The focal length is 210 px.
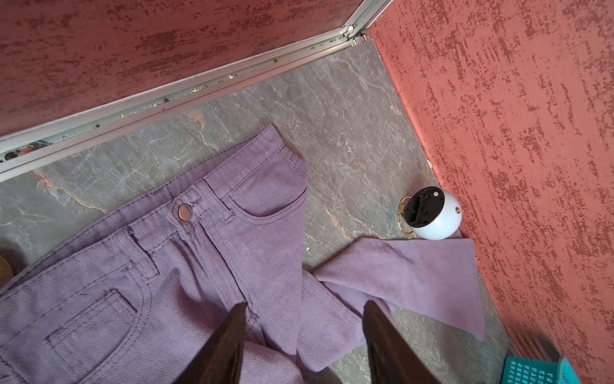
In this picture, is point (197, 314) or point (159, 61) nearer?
point (197, 314)

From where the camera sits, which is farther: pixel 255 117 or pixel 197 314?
pixel 255 117

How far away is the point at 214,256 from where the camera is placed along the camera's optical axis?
25.2 cm

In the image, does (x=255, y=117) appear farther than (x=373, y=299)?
No

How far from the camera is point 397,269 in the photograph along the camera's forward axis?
40.1 cm

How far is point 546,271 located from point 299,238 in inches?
22.22

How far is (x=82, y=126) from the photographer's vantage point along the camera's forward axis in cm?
25.6

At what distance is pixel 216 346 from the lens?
6.9 centimetres

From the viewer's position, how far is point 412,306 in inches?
16.09

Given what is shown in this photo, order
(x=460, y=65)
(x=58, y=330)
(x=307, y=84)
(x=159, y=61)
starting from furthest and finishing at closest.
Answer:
(x=460, y=65), (x=307, y=84), (x=159, y=61), (x=58, y=330)

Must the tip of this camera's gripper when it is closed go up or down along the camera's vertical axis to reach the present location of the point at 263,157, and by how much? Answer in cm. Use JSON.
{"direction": "up", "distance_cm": 9.4}

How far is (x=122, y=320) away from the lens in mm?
209

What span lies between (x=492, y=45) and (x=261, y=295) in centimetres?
51.3

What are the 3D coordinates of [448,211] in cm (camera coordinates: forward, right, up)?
(35.2, 23.5, -3.1)

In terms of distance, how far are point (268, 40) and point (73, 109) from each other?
0.275 meters

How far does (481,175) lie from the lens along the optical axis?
0.466 meters

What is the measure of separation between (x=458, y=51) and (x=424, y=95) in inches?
3.60

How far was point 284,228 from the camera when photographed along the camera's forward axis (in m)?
0.294

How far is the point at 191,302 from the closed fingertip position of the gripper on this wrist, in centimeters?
19.6

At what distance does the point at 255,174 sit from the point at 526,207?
1.765 feet

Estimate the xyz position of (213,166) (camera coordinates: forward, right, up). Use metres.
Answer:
(0.276, -0.117, 0.029)

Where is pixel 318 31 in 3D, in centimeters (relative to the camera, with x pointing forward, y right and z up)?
(43.7, 2.8, 30.2)

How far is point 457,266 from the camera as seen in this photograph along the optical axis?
492 millimetres

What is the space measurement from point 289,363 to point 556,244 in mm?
556

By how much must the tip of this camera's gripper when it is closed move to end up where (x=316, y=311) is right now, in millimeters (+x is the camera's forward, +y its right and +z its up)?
(208, 17, -107)

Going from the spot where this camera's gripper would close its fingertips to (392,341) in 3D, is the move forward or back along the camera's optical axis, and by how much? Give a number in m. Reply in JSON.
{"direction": "back", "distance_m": 0.024}

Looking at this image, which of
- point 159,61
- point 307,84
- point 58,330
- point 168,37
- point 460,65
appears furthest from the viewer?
point 460,65
